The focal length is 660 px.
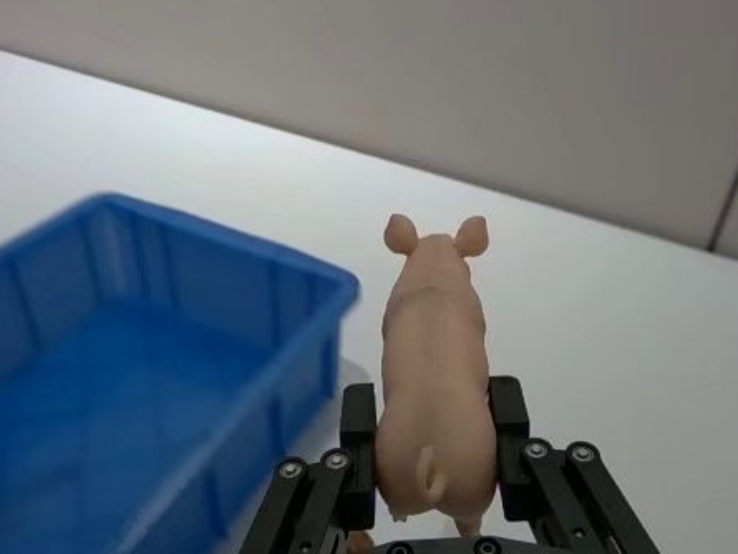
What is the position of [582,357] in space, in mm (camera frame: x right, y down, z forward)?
(135, 50, 406)

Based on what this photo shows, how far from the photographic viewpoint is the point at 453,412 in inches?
5.85

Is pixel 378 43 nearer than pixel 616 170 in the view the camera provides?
No

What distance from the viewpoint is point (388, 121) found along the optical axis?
0.591 metres

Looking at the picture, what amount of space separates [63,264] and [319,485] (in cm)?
29.5

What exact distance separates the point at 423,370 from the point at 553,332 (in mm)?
289

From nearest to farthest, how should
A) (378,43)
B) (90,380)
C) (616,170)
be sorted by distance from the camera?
(90,380), (616,170), (378,43)

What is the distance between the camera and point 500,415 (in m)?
0.152

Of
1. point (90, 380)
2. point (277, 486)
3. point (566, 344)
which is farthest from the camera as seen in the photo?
point (566, 344)

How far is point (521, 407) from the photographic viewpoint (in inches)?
6.04

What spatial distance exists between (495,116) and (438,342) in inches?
16.55

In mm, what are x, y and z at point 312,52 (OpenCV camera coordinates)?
(-51, -205, 587)

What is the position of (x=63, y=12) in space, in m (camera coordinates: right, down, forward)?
(-0.323, -0.281, 0.693)

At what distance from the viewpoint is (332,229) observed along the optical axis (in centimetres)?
50.8

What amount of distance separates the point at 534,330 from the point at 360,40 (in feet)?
0.985

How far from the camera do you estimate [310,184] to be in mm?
557

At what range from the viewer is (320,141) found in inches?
24.93

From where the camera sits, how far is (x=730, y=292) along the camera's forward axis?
46.5 centimetres

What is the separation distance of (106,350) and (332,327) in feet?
0.490

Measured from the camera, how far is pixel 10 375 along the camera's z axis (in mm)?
366

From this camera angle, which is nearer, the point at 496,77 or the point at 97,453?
the point at 97,453

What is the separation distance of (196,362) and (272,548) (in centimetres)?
27.3

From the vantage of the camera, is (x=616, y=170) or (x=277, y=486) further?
(x=616, y=170)
